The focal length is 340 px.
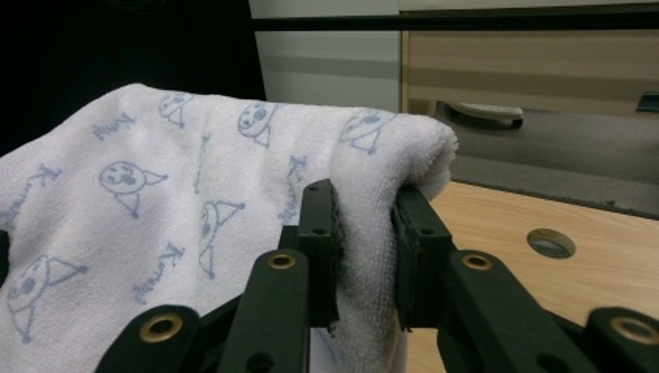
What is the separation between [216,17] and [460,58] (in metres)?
0.912

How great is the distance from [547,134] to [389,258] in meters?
1.947

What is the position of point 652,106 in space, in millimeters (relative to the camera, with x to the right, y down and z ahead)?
(1049, -259, 1091)

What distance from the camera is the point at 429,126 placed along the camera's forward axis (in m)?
0.090

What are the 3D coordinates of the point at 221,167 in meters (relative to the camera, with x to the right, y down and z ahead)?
(-0.039, -0.007, 0.124)

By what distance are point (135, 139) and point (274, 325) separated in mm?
144

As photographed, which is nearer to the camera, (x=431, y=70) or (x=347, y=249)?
(x=347, y=249)

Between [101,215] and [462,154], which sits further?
[462,154]

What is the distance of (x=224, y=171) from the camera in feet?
0.399

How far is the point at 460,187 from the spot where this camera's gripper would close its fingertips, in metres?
0.424

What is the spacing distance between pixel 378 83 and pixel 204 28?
70.8 cm

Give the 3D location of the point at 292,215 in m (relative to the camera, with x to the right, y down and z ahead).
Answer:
(-0.010, 0.008, 0.097)

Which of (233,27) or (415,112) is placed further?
(415,112)

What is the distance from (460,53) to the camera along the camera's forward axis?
1265 millimetres

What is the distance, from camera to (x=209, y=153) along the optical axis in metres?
0.132

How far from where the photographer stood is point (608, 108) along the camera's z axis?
45.17 inches

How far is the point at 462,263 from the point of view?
0.224 ft

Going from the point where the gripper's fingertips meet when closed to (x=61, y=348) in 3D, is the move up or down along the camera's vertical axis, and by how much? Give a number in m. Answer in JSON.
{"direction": "down", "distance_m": 0.042}

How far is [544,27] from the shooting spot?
0.974 metres

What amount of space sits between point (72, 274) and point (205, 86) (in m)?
1.273

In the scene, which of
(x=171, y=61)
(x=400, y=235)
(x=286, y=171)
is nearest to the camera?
(x=400, y=235)

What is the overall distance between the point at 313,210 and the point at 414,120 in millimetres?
37

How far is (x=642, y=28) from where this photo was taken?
2.936 feet

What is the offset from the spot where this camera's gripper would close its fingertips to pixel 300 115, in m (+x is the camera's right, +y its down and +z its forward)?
(-0.019, -0.032, 0.009)

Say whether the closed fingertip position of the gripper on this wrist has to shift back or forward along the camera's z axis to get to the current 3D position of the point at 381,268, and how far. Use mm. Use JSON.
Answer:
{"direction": "back", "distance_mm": 28}

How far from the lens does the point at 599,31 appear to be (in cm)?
104.6

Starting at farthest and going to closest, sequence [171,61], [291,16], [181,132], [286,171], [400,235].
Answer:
[291,16]
[171,61]
[181,132]
[286,171]
[400,235]
